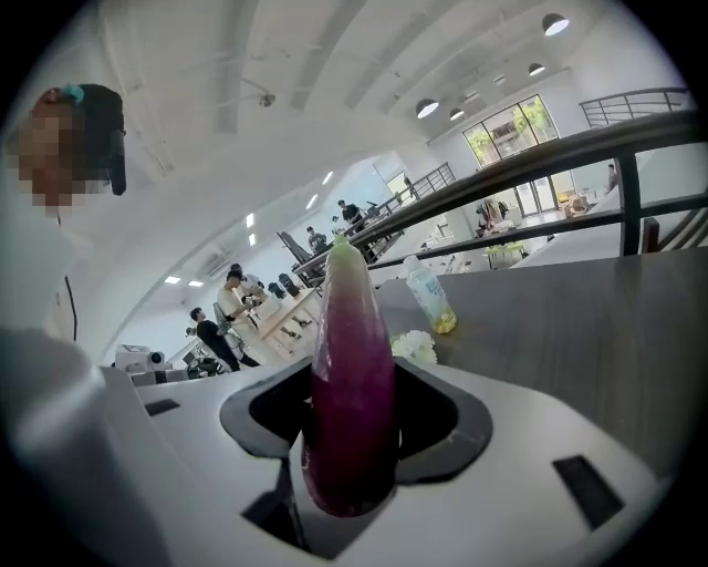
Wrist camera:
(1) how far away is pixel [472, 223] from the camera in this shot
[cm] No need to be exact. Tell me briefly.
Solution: 522 cm, roughly.
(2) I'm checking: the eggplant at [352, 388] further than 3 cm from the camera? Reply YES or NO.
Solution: YES
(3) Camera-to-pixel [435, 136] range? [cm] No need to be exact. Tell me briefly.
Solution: Close to 434 cm.
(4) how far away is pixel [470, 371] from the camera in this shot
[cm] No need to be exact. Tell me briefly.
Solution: Maybe 27 cm.
